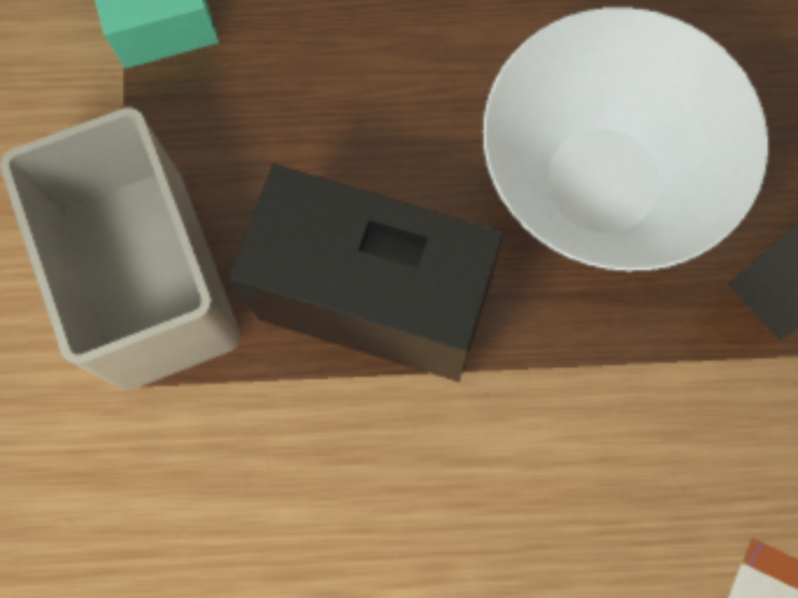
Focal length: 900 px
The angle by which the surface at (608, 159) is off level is 0°.
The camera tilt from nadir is 16°.
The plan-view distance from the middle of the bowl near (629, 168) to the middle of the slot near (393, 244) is 11.7 cm.
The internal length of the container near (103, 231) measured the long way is 9.5 cm.
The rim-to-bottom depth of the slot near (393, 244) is 1.2 cm.
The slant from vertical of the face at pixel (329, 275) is 90°.
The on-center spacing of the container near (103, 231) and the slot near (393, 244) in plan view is 12.4 cm.
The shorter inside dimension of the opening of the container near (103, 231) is 5.7 cm.
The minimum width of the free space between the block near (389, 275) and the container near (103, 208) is 1.1 cm.
